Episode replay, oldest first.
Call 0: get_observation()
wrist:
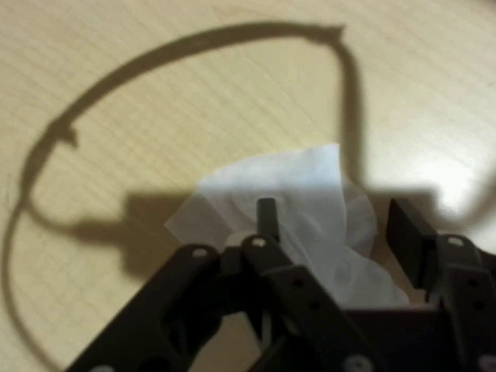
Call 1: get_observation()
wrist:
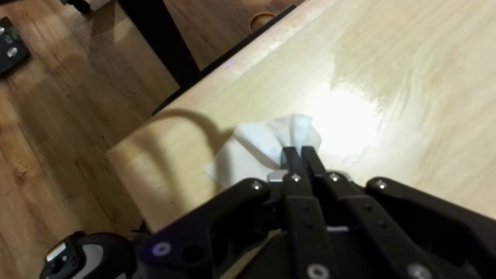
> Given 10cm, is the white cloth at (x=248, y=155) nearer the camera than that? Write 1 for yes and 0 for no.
0
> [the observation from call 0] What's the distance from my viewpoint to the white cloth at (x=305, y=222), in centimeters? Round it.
18cm.
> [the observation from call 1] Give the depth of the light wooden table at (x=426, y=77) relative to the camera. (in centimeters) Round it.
18cm.
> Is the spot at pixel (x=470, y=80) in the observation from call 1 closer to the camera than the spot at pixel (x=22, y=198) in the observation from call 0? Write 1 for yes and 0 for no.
1
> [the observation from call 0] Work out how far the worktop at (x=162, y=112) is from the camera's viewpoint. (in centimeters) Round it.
20cm.
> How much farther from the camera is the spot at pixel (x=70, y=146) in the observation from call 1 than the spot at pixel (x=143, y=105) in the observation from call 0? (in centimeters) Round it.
87cm.
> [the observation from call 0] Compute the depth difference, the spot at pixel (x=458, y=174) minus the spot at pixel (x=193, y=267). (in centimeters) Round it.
6cm.
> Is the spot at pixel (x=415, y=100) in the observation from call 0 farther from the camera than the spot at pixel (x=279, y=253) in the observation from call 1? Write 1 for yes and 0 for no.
1
